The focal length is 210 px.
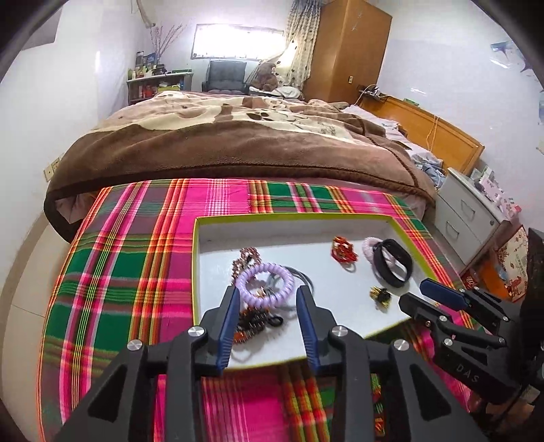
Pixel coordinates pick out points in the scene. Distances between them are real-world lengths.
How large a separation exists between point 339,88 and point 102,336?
95.29 inches

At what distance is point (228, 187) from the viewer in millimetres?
315

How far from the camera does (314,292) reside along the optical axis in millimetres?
206

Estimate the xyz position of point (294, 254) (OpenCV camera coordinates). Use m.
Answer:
(0.028, 0.019, 0.239)

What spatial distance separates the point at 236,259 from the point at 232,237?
2.8 centimetres

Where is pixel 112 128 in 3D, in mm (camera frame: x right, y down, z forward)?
(-562, -390, 510)

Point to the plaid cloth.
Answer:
(129, 272)

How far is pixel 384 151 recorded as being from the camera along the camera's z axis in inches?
33.78

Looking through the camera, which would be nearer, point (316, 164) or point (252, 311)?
point (252, 311)

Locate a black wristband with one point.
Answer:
[393,261]

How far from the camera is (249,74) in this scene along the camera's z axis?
6.640ft

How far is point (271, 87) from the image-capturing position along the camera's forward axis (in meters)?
2.013

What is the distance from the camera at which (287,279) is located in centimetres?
18.0

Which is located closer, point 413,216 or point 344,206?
point 344,206

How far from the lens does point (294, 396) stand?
0.131m

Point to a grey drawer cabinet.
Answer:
[469,211]

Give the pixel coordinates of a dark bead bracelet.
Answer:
(251, 325)

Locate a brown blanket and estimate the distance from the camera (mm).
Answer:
[238, 142], 612 mm

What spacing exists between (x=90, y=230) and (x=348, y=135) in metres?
1.178

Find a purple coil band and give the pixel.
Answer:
(265, 279)

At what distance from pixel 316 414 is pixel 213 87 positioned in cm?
271.1

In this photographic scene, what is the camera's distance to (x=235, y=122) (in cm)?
69.6

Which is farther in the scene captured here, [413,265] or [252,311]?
[413,265]
